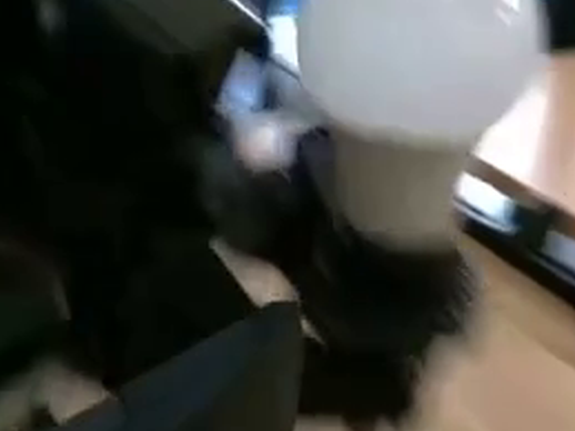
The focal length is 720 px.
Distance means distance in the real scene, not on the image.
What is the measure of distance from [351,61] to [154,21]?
0.060 meters

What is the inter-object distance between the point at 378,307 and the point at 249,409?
119 millimetres

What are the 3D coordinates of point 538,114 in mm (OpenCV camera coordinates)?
(338, -137, 930)

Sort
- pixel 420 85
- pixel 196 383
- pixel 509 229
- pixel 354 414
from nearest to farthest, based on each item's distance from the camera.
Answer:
pixel 196 383 → pixel 420 85 → pixel 354 414 → pixel 509 229

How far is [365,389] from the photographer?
0.637ft

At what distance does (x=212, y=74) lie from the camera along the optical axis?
0.682 feet

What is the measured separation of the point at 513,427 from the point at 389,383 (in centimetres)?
26.5

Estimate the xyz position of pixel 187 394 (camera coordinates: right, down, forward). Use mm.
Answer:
(-10, 18, 78)

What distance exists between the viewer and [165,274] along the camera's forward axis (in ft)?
0.643

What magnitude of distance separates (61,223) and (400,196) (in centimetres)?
10.3

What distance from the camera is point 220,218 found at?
22.6 cm

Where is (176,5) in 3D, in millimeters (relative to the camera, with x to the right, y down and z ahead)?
(-29, -57, 204)

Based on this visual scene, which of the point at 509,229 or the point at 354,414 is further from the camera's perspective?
the point at 509,229

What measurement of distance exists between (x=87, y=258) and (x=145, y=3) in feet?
0.243

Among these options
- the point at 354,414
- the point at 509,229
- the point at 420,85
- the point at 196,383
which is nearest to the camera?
the point at 196,383

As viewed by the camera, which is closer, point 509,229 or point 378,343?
point 378,343

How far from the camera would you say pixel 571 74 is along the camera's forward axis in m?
1.084

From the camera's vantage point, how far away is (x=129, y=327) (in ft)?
0.630

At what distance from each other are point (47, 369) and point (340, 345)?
0.072 meters

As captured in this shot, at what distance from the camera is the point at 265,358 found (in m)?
0.090

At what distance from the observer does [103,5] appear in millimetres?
200

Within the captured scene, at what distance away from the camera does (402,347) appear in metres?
0.198
